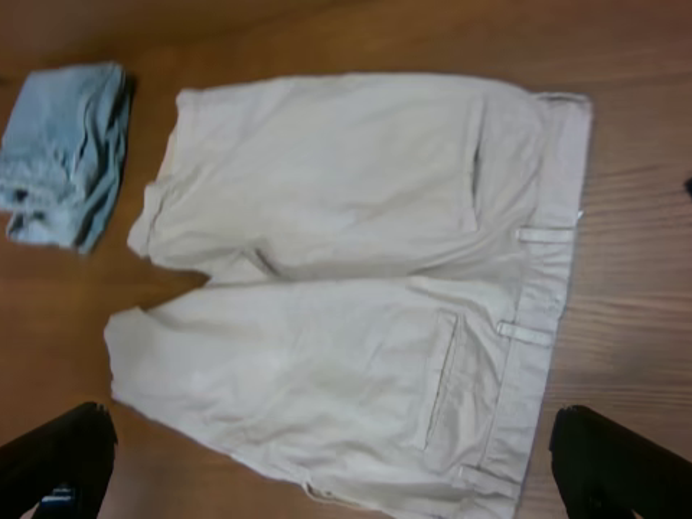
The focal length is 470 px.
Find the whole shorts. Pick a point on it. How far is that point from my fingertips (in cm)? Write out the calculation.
Where the fingertips would meet: pixel (330, 429), depth ≈ 9.5 cm
Whole shorts: pixel (351, 260), depth ≈ 54.0 cm
Forward = object depth - fingertip depth = 54.0 - 9.5 = 44.5 cm
Right of the fingertips ≈ 2.2 cm
Down from the fingertips ≈ -3.2 cm
Straight-line distance = √(forward² + right² + down²) = √(44.5² + 2.2² + (-3.2)²) = 44.7 cm
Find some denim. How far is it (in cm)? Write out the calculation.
Pixel: (64, 150)
Edges: (40, 243), (69, 67)
Apparent span = √((69 - 40)² + (243 - 67)²) = 178 px
Actual span ≈ 28.1 cm
Depth = focal length × actual span / apparent span = 470 × 28.1 / 178 = 74.2 cm
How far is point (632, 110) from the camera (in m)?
0.447
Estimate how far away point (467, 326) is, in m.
0.473
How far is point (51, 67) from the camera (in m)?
0.813
